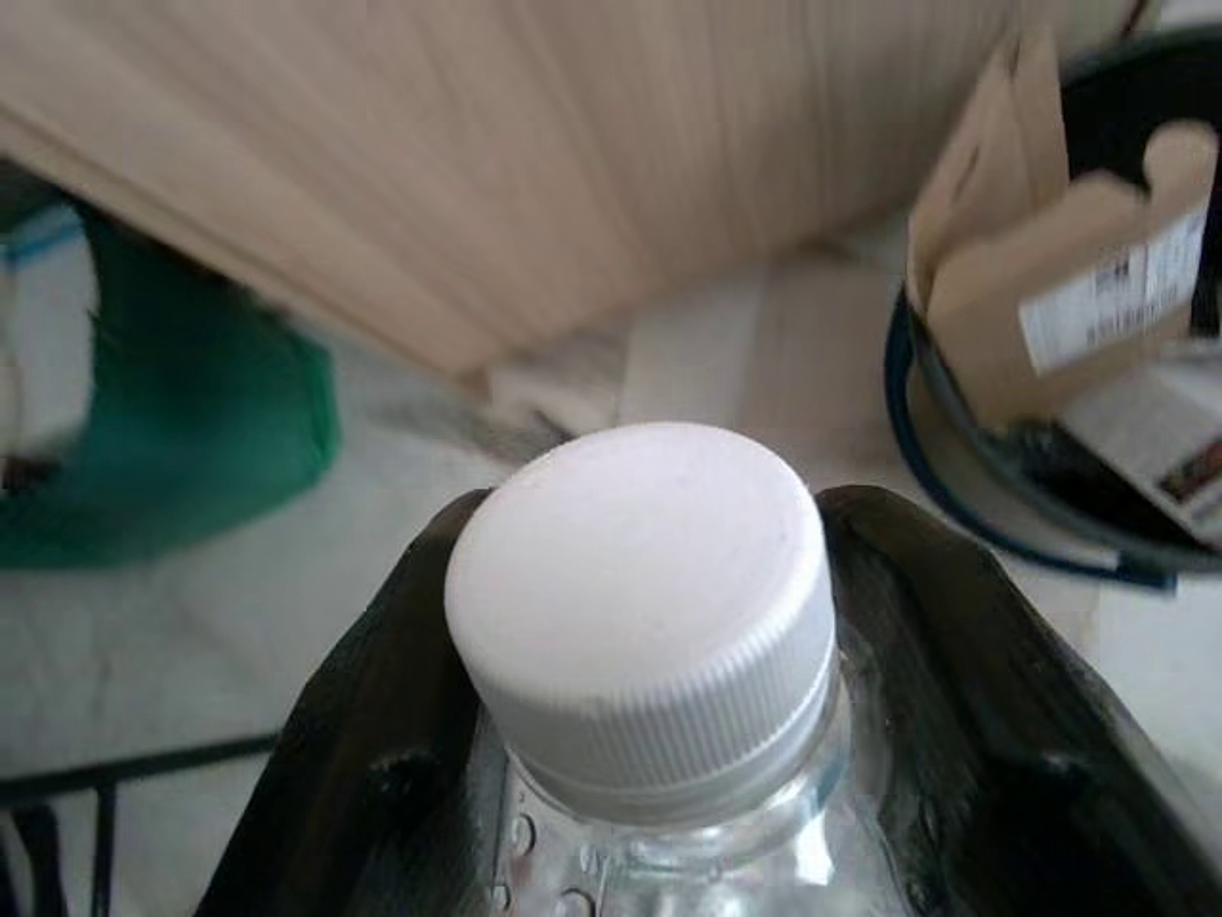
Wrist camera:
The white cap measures 3 cm across.
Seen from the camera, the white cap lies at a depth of 6 cm.
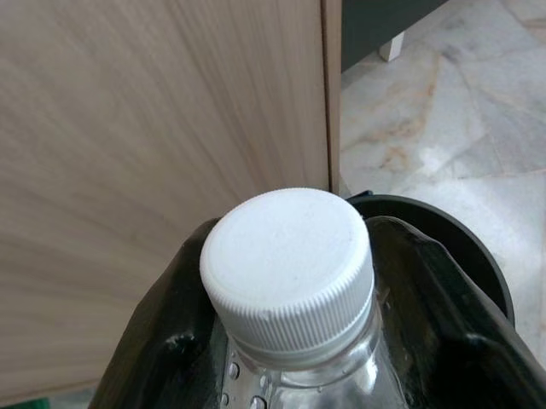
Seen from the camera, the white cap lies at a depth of 6 cm.
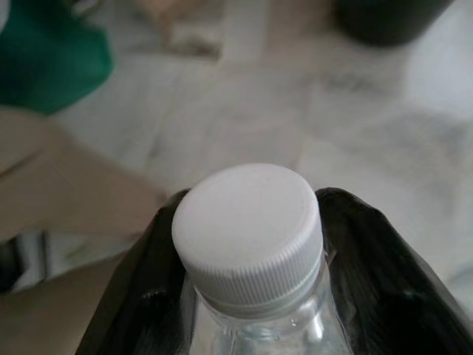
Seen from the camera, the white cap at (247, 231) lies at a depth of 6 cm.
